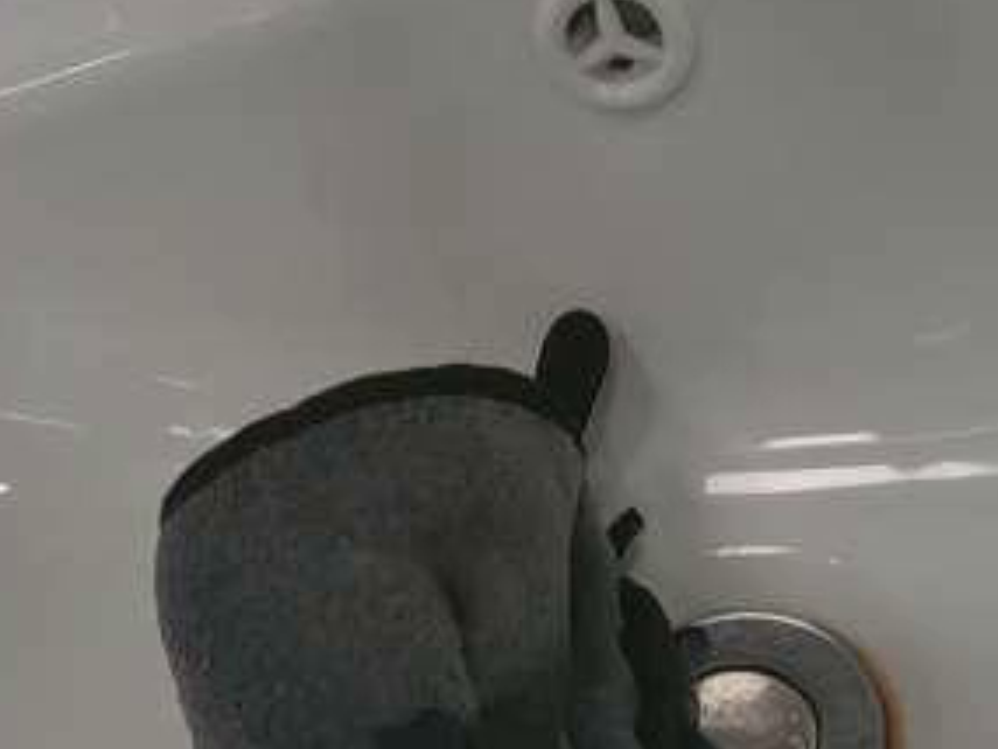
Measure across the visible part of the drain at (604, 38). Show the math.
Real span ≈ 2.9 cm
Opposite edges: (537, 38), (691, 38)
Span in pixels = 691 - 537 = 154 px
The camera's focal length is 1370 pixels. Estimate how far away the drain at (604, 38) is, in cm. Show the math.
Distance = focal length · real span / span in pixels = 1370 · 2.9 / 154 = 25.8 cm
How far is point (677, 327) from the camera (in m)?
0.283
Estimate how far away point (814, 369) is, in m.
0.276
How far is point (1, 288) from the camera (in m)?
0.354
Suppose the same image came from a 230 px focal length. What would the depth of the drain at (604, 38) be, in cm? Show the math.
Distance = focal length · real span / span in pixels = 230 · 2.9 / 154 = 4.3 cm
